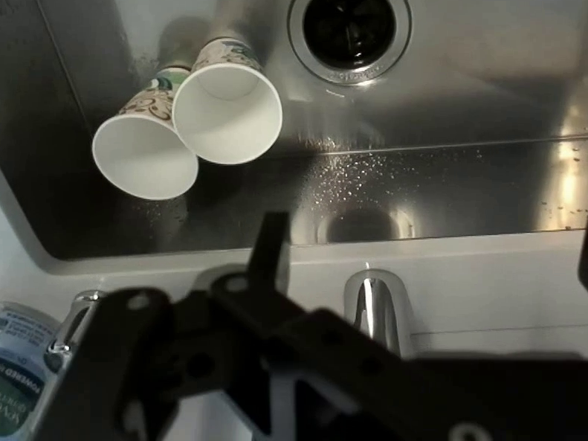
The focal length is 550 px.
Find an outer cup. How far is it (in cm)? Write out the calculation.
Position in the image: (147, 163)
Edges: (139, 92), (149, 198)
Span in pixels = sqrt((149 - 139)^2 + (198 - 92)^2) = 106 px
Physical span: about 9.4 cm
Distance = focal length * physical span / span in pixels = 550 * 9.4 / 106 = 48.8 cm
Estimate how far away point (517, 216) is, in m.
0.503
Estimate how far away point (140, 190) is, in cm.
48.6
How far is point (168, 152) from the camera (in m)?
0.489
